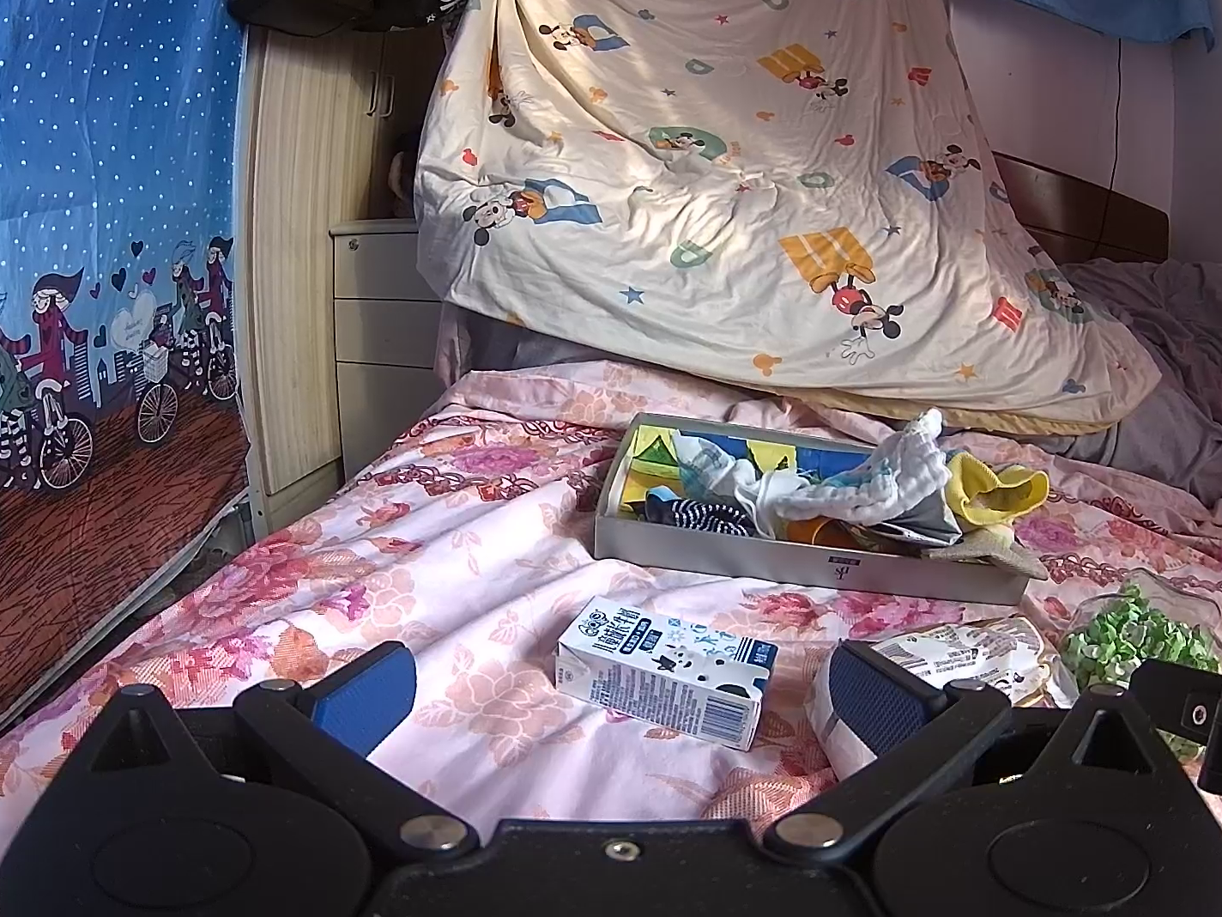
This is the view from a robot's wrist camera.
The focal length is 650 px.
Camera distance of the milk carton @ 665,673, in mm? 326 millimetres
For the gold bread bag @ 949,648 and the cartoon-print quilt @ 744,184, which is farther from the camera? the cartoon-print quilt
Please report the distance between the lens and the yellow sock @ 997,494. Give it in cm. 44.5 centimetres
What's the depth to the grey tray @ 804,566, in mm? 463 millimetres
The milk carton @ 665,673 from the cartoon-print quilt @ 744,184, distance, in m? 0.767 metres
